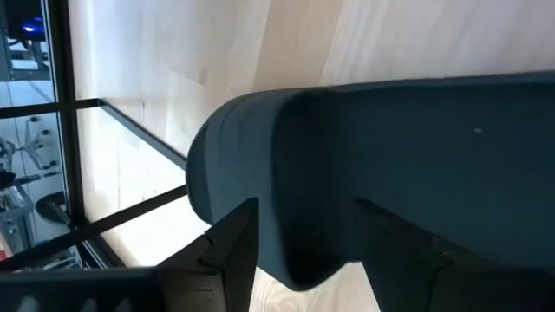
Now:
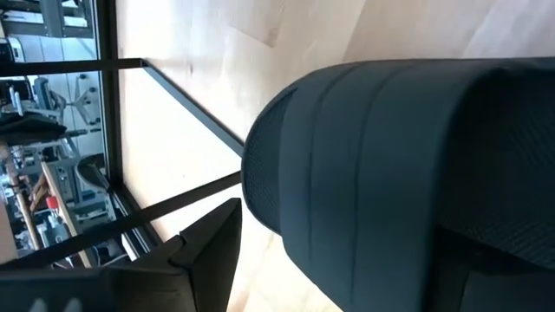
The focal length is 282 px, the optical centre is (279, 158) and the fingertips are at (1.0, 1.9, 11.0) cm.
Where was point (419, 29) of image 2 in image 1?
[294, 66]
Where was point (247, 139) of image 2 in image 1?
[188, 156]
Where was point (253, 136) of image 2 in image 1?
[191, 154]
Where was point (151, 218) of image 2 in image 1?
[101, 231]
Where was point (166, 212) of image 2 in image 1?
[117, 224]
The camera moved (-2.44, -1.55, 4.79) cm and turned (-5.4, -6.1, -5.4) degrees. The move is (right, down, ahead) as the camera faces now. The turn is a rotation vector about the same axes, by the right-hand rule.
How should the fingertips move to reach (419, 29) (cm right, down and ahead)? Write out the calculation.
Same point in image 1: (294, 66)
Lens distortion: small
Corrected for the turn = (294, 66) rotated by (5.4, 6.1, 5.4) degrees = (336, 38)
Parallax in x = 336 − 419 = -83 px
Pixels from centre = 336 − 279 = 57 px
Depth = (focal length × move right − pixels from centre × move ahead) / parallax = (282 × (-2.44) − 57 × 4.79) / (-83) = (-688.08 − 273.03) / (-83) = -961.11 / (-83) = 11.6 cm
Right of the camera = (x − centre x) × depth / focal length = (419 − 279) × 11.6 / 282 = 5.8 cm
Down from the camera = (y − centre y) × depth / focal length = (29 − 158) × 11.6 / 282 = -5.3 cm
From the fingertips = (right, down, depth) − fingertips = (5.8, -5.3, 11.6) − (1.0, 1.9, 11.0) = (4.8, -7.2, 0.6) cm
Would the fingertips close on that exact spot? no
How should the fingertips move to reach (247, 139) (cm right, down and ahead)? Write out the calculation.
Same point in image 1: (188, 156)
Lens distortion: small
Corrected for the turn = (188, 156) rotated by (5.4, 6.1, 5.4) degrees = (221, 123)
Parallax in x = 221 − 247 = -26 px
Pixels from centre = 221 − 279 = -58 px
Depth = (focal length × move right − pixels from centre × move ahead) / parallax = (282 × (-2.44) − (-58) × 4.79) / (-26) = (-688.08 − (-277.82)) / (-26) = -410.26 / (-26) = 15.8 cm
Right of the camera = (x − centre x) × depth / focal length = (247 − 279) × 15.8 / 282 = -1.8 cm
Down from the camera = (y − centre y) × depth / focal length = (139 − 158) × 15.8 / 282 = -1.1 cm
From the fingertips = (right, down, depth) − fingertips = (-1.8, -1.1, 15.8) − (1.0, 1.9, 11.0) = (-2.8, -3.0, 4.8) cm
Would the fingertips close on that exact spot? no
